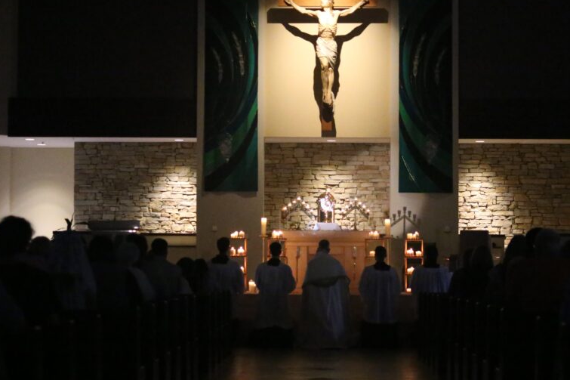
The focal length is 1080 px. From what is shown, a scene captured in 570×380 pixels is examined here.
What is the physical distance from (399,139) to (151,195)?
4328mm

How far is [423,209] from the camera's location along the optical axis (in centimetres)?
1674

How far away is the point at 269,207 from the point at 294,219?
1.56 ft

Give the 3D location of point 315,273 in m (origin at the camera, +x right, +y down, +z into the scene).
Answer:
(0.37, 0.99, 12.88)

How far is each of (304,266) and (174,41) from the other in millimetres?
4144

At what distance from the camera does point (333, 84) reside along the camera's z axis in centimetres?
1697

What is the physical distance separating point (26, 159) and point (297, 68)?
535 centimetres

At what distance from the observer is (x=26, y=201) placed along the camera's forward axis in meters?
19.2

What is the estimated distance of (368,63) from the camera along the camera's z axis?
1721 cm

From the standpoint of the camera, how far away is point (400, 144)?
1678 centimetres

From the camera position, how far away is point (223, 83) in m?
16.9

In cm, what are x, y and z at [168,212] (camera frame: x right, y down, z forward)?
(-194, 38, 1808)

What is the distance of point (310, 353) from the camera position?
12.1 metres

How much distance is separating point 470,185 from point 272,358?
768cm

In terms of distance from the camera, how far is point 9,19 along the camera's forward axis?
16.9 meters

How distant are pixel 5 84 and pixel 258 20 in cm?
405

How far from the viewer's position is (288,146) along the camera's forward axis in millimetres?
17988

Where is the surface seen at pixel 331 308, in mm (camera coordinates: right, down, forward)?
(557, 1412, 12856)
